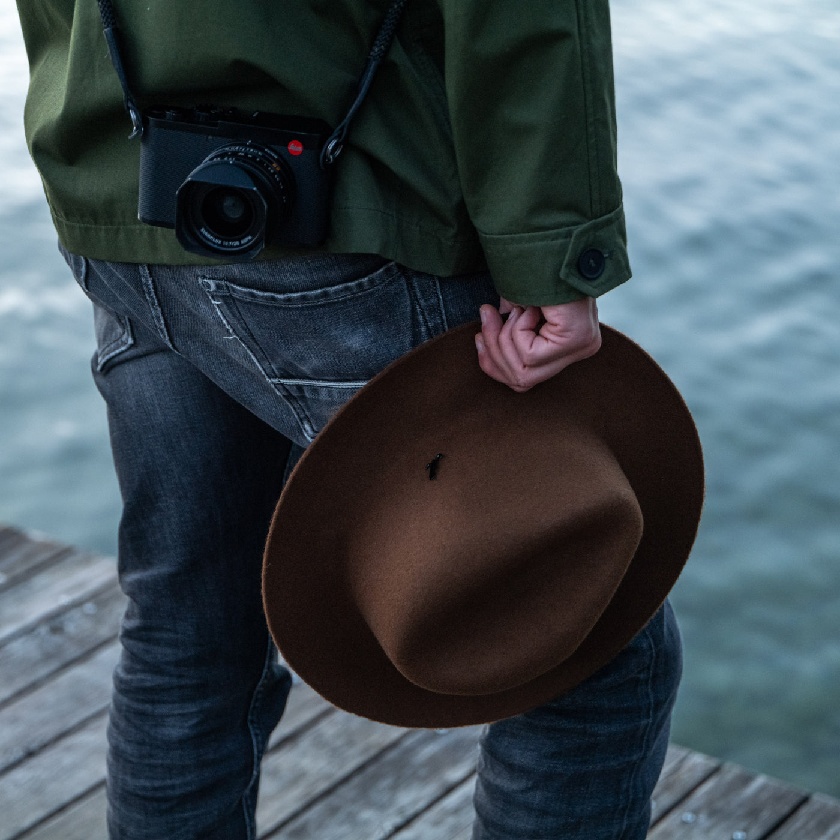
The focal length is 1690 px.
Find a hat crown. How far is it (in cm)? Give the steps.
Pixel: (494, 564)
Endpoints: (373, 632), (630, 489)
Size in the image = √((630 − 373)² + (632 − 489)²) = 294 px
Physical size ≈ 21.7 cm
Distance from the camera = focal length × physical size / size in the image = 1690 × 21.7 / 294 = 124.7 cm
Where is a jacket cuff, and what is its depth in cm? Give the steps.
Pixel: (560, 262)
Endpoints: (491, 272), (627, 252)
Size in the image = √((627 − 491)² + (272 − 252)²) = 137 px
Physical size ≈ 9.3 cm
Distance from the camera = focal length × physical size / size in the image = 1690 × 9.3 / 137 = 114.7 cm
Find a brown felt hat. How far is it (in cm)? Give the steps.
Pixel: (481, 533)
Endpoints: (279, 644), (690, 419)
Size in the image = √((690 − 279)² + (644 − 419)²) = 469 px
Physical size ≈ 34.9 cm
Distance from the camera = focal length × physical size / size in the image = 1690 × 34.9 / 469 = 125.8 cm
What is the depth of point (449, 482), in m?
1.232
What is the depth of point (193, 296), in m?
1.203
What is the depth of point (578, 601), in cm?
126.0
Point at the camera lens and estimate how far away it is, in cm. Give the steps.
Pixel: (233, 201)
Endpoints: (184, 247), (281, 157)
Size in the image = √((281 − 184)² + (247 − 157)²) = 132 px
Physical size ≈ 8.8 cm
Distance from the camera = focal length × physical size / size in the image = 1690 × 8.8 / 132 = 112.7 cm
